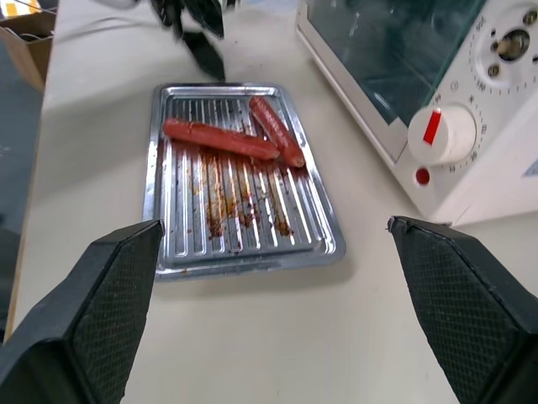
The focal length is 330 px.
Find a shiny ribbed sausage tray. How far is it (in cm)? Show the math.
Position in the image: (238, 215)
Edges: (146, 184), (316, 170)
Size in pixels = √((316 − 146)² + (184 − 170)²) = 171 px
True size ≈ 14.1 cm
Distance = focal length × true size ÷ size in pixels = 330 × 14.1 ÷ 171 = 27.2 cm
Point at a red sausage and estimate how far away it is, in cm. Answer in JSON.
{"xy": [264, 114], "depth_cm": 31.9}
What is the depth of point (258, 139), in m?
0.286
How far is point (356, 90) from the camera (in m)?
0.309
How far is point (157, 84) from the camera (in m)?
0.361
